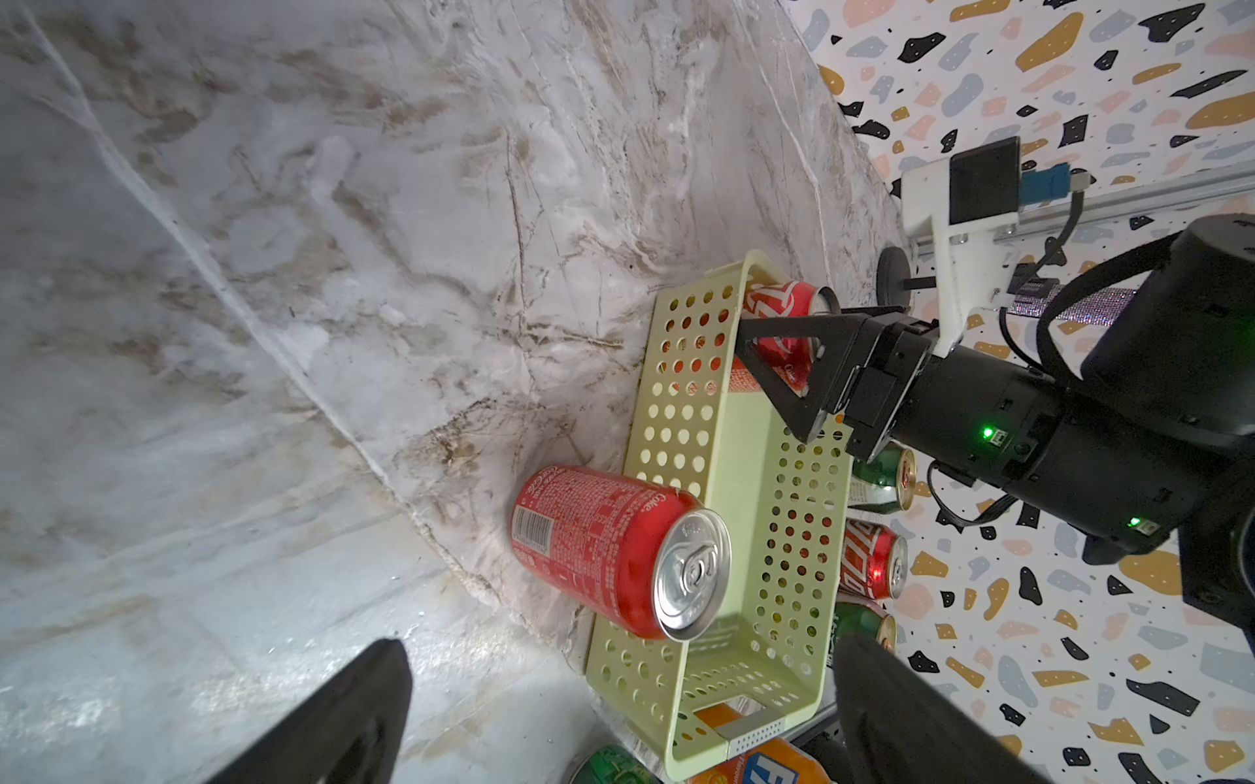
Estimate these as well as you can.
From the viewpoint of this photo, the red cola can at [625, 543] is 196 mm away.
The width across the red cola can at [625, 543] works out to 61 mm.
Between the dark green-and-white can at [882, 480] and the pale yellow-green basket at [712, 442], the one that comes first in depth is the pale yellow-green basket.
